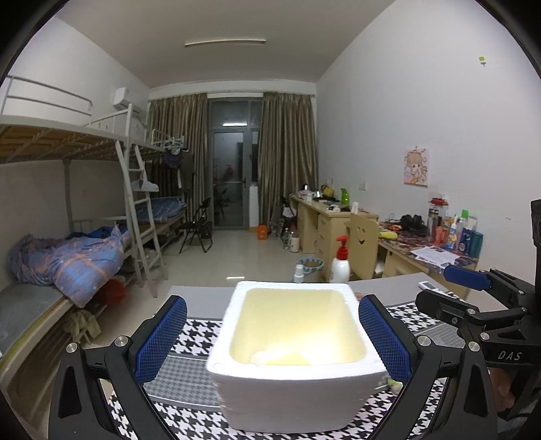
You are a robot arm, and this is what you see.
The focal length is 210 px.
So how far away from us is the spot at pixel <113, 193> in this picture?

2459 mm

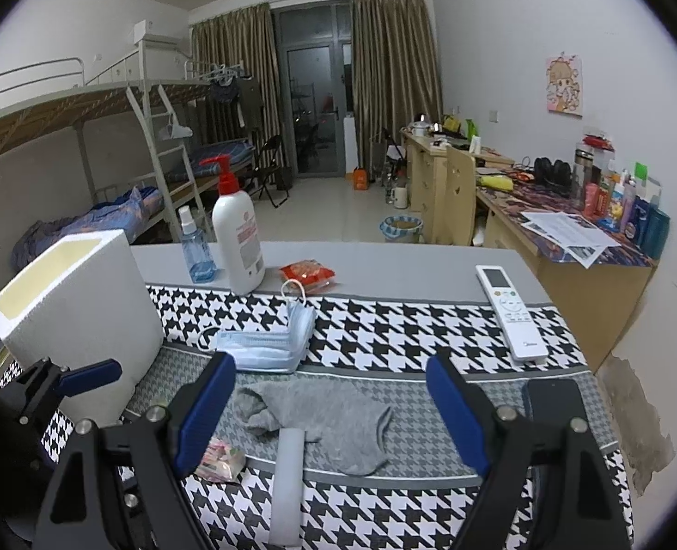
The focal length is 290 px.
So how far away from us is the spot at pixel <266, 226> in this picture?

2507 mm

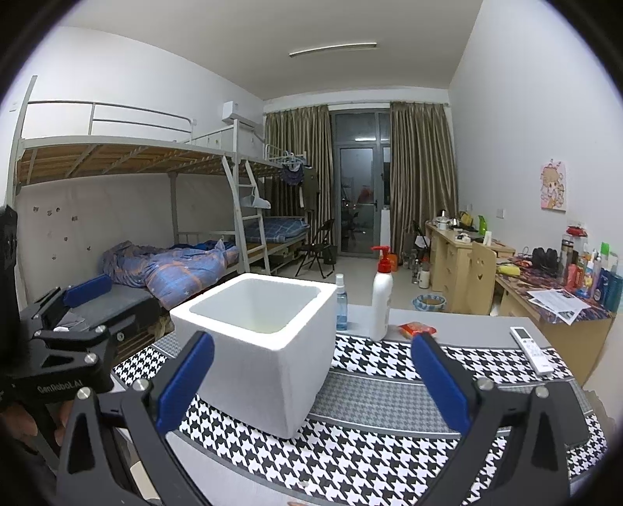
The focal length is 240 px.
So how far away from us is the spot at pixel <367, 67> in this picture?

2563 mm

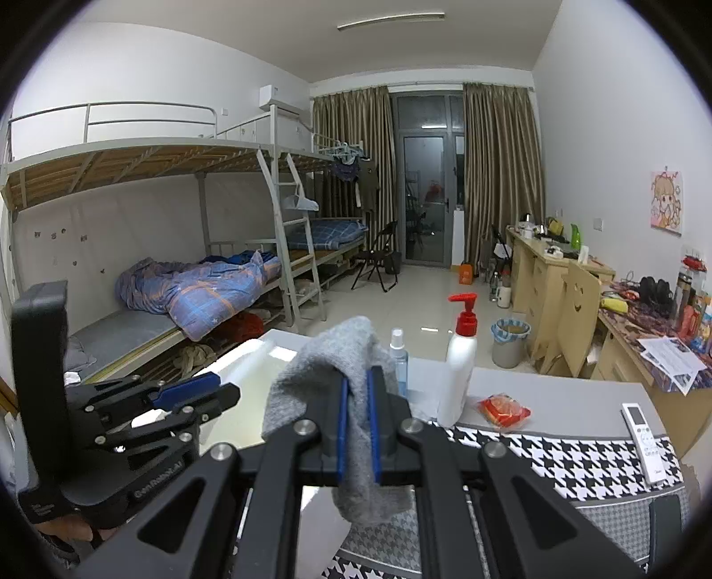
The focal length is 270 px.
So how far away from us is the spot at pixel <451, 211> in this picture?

3535 mm

